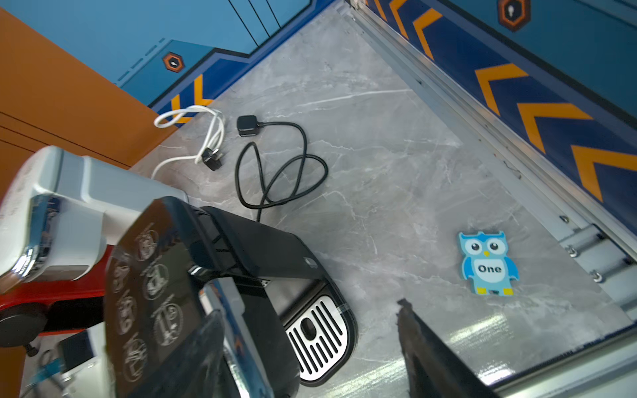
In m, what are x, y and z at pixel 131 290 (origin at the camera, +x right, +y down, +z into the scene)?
(-0.135, 0.067, 0.167)

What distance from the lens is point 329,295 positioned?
0.323m

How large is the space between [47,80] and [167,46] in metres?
0.248

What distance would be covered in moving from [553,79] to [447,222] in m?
0.194

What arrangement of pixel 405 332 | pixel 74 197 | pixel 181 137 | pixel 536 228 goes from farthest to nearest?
pixel 181 137, pixel 74 197, pixel 536 228, pixel 405 332

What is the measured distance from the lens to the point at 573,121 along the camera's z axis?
0.871ft

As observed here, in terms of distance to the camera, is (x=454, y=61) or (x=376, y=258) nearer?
(x=376, y=258)

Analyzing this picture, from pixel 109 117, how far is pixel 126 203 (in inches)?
13.15

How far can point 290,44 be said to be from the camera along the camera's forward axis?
57.9 centimetres

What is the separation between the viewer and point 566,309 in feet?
0.817

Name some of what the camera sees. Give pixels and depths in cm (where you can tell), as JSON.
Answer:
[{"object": "black cable", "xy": [305, 143]}, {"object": "small blue owl card", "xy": [488, 264], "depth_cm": 27.3}]

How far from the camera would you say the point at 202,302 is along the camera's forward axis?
142 mm

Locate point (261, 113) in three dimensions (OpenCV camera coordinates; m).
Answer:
(-0.119, -0.180, 0.535)

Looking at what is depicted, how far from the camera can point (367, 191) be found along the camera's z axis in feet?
1.233

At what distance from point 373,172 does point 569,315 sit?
0.910 ft

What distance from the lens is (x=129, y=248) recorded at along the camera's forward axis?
0.188 meters

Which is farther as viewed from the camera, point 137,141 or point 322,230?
point 137,141

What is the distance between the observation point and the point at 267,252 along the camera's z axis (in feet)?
0.819
